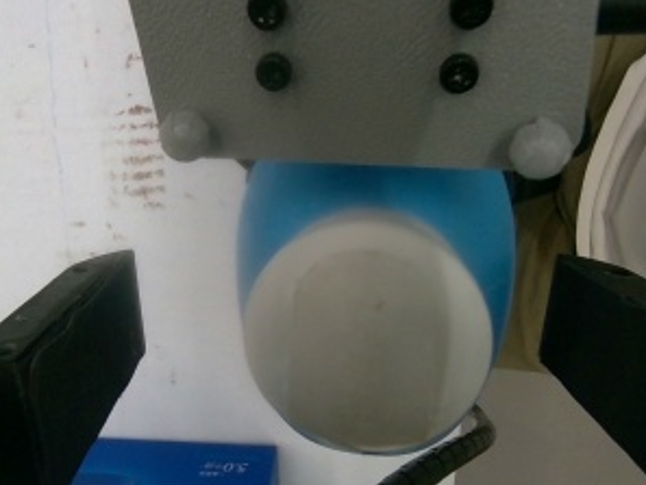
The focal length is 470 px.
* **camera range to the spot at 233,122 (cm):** 7.0
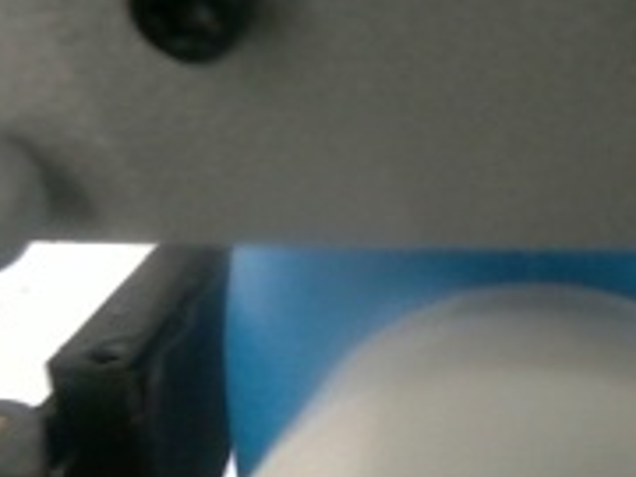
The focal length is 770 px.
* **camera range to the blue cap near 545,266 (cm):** 6.9
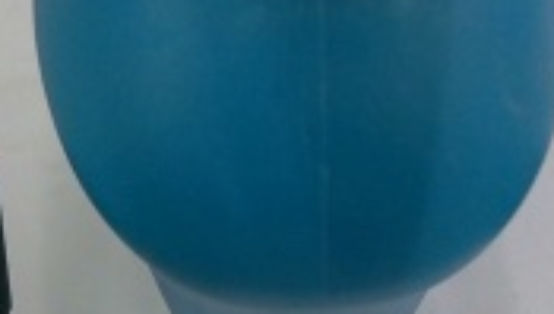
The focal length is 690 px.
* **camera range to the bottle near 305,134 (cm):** 5.4
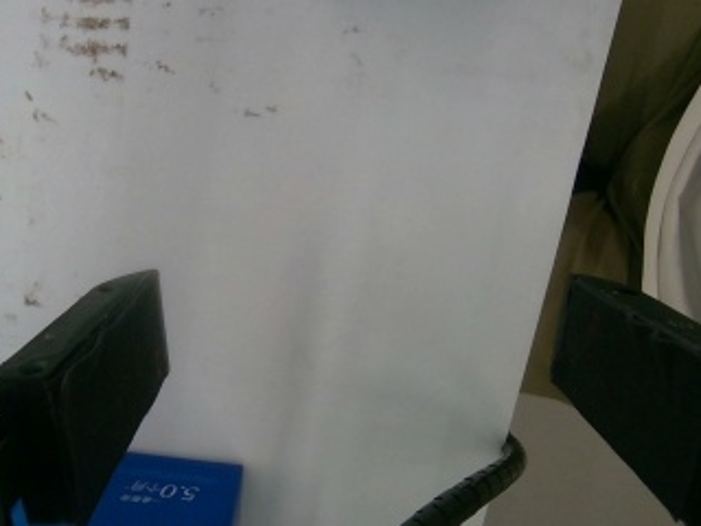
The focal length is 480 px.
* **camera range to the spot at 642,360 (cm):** 7.6
